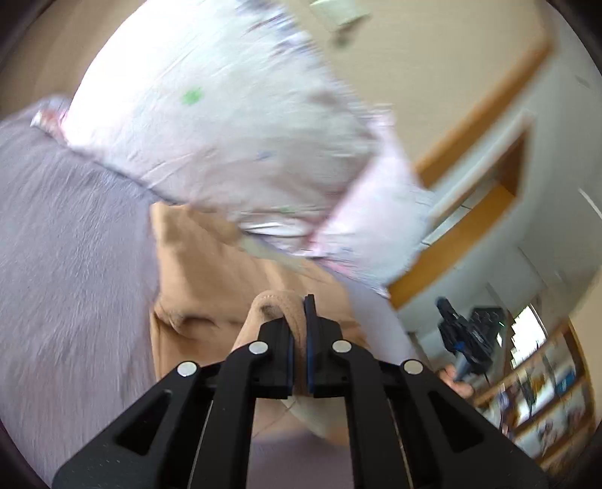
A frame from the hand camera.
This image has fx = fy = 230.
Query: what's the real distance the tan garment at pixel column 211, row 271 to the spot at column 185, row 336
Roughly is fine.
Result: 10 cm
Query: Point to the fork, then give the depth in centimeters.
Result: I don't see any fork in this image.
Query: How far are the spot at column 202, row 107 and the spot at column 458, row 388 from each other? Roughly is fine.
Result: 55 cm
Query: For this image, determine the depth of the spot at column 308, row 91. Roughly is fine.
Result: 29 cm
